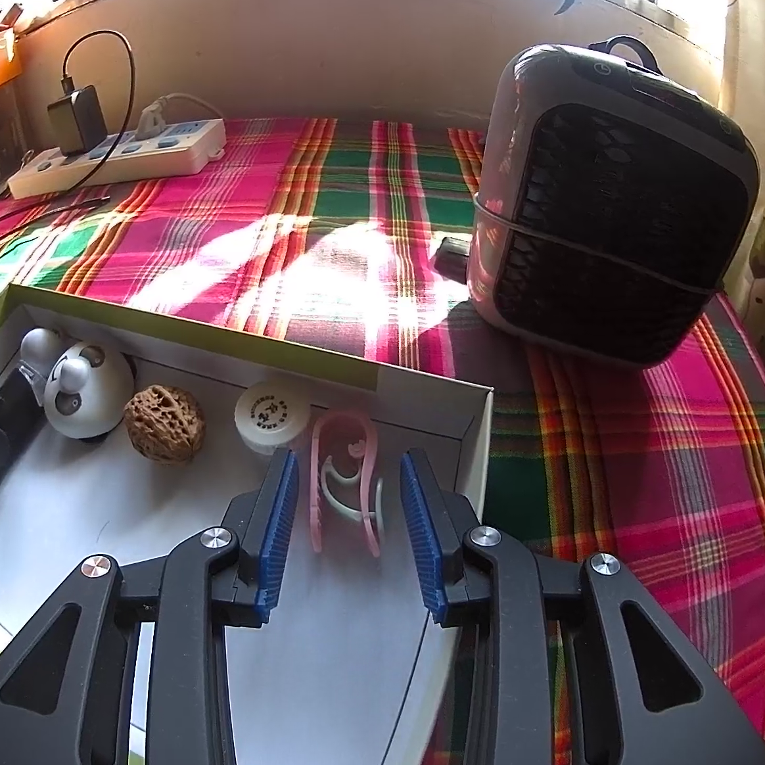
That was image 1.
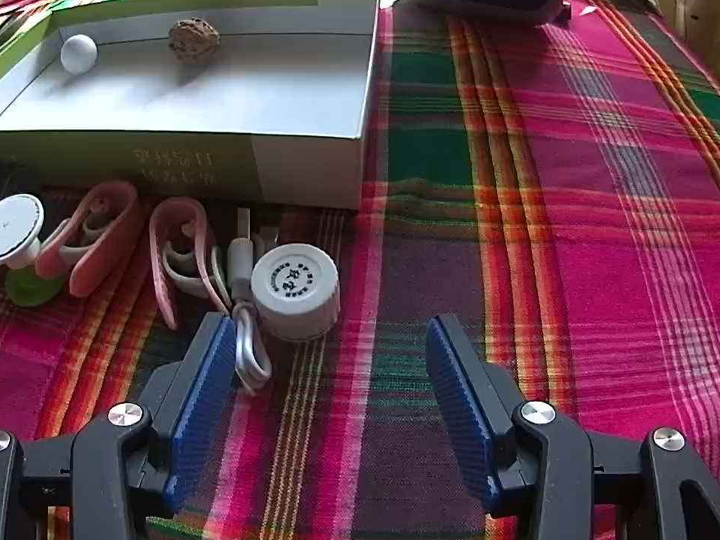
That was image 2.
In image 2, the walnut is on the left.
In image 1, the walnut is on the left.
